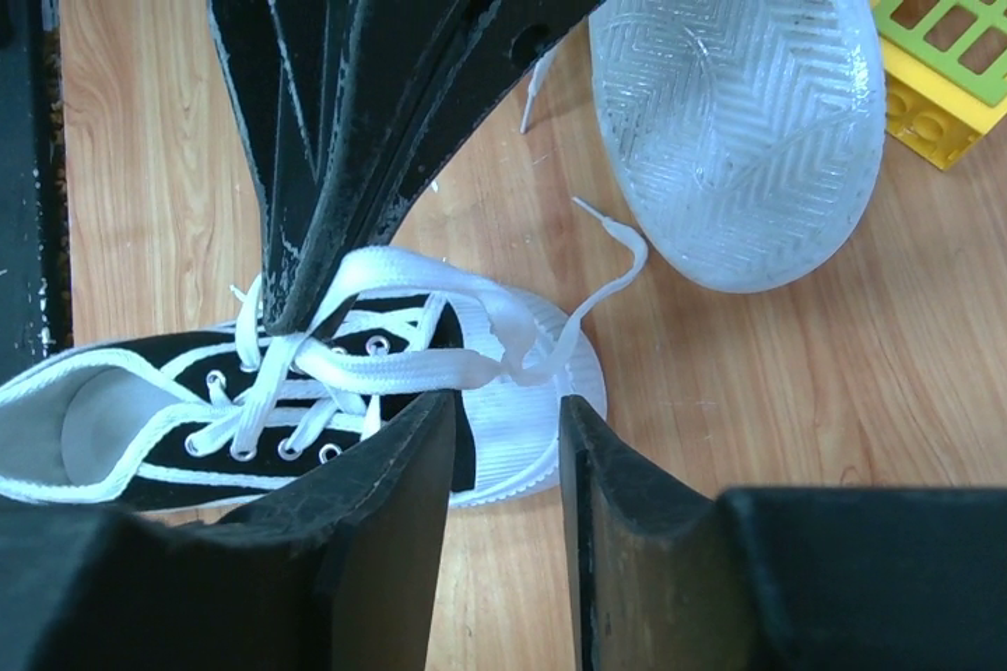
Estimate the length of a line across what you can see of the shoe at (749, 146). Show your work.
True span ≈ 9.3 cm
Opposite edges: (606, 146), (881, 146)
Span in pixels = 881 - 606 = 275 px
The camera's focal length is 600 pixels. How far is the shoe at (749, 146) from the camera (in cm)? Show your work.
Distance from the camera = focal length * true span / span in pixels = 600 * 9.3 / 275 = 20.3 cm
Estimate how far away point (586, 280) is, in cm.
26.2
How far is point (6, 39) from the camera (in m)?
0.354
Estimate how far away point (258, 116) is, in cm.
13.2
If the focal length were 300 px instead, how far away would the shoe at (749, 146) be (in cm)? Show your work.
Distance from the camera = focal length * true span / span in pixels = 300 * 9.3 / 275 = 10.1 cm
